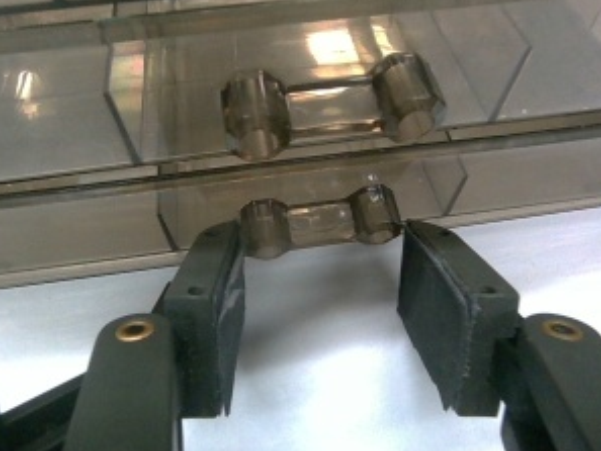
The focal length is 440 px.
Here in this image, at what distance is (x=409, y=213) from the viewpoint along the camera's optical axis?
0.320 ft

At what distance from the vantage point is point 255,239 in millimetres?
85

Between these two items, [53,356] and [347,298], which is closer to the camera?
[53,356]

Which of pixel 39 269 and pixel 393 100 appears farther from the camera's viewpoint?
pixel 39 269

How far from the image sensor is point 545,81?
0.234 ft

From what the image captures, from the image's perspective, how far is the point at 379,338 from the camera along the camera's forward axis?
106 mm

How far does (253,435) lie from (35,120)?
7.5 cm

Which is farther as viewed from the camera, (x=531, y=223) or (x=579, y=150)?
(x=531, y=223)

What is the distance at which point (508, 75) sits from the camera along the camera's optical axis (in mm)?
69

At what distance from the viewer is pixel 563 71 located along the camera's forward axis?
7.0 centimetres

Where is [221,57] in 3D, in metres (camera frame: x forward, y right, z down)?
(0.057, -0.010, -0.022)

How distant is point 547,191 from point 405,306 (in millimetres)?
43

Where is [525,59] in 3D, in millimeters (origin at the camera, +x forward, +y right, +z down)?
(67, 33, -25)

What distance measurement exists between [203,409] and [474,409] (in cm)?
4.4

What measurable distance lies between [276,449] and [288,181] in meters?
0.058

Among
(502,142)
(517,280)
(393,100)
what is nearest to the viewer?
(393,100)

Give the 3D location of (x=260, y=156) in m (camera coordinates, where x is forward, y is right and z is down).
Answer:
(0.060, -0.006, -0.009)

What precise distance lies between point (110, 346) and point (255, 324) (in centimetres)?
5.0

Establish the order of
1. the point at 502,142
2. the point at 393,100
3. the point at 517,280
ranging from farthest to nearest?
the point at 517,280, the point at 502,142, the point at 393,100

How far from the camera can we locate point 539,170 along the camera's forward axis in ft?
0.304

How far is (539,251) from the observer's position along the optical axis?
0.374ft

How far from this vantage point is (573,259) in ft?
0.388
